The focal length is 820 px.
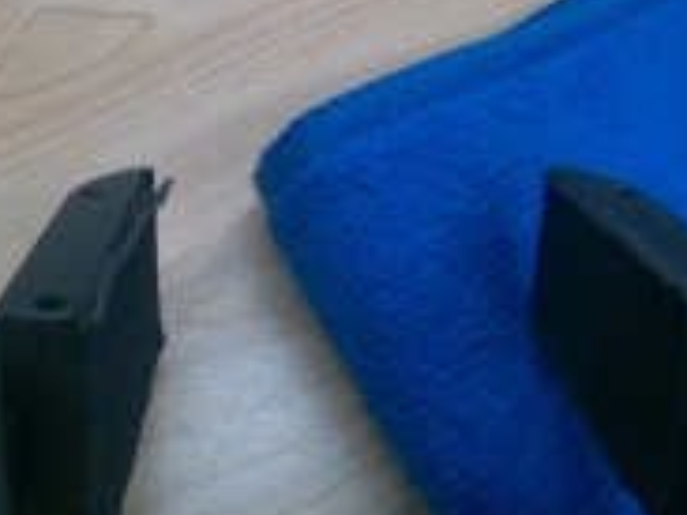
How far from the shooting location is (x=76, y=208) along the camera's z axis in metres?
0.086

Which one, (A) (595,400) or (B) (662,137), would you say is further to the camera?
(B) (662,137)

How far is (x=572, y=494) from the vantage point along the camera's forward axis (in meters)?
0.094

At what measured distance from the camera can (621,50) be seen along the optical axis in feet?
0.441

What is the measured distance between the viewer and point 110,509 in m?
0.076

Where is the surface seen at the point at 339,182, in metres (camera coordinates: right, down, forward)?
(-0.001, -0.009, 0.098)

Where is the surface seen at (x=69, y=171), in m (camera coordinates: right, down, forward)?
(-0.043, -0.013, 0.122)

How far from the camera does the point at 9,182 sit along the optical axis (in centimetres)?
12.0

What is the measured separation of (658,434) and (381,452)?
0.143ft

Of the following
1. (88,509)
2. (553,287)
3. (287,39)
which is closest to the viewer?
(88,509)

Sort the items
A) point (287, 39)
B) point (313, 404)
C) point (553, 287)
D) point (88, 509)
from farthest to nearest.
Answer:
1. point (287, 39)
2. point (313, 404)
3. point (553, 287)
4. point (88, 509)

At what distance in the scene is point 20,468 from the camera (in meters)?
0.069

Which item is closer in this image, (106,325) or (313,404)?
(106,325)

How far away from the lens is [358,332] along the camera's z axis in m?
0.096

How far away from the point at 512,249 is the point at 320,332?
0.031 meters

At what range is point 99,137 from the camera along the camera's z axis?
12.6 centimetres

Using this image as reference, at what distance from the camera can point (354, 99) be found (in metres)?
0.105

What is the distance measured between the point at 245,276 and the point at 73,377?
55 millimetres

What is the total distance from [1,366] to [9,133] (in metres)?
0.067

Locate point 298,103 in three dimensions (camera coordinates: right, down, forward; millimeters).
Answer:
(-8, -26, 135)

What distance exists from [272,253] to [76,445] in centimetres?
5.7

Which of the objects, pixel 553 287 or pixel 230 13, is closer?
pixel 553 287
